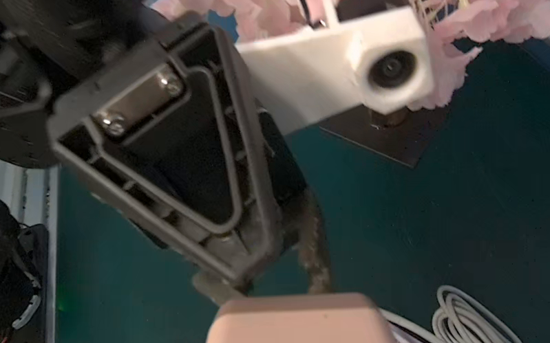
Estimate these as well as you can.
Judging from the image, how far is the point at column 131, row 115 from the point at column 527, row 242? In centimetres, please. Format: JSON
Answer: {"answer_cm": 48.5}
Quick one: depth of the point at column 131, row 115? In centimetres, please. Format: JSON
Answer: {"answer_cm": 17.1}
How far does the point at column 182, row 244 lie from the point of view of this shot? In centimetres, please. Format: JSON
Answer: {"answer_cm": 16.2}
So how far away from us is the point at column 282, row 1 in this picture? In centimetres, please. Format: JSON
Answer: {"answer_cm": 26.3}
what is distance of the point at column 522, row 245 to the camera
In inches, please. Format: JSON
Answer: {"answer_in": 19.9}
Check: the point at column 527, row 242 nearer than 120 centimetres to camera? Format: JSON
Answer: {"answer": true}
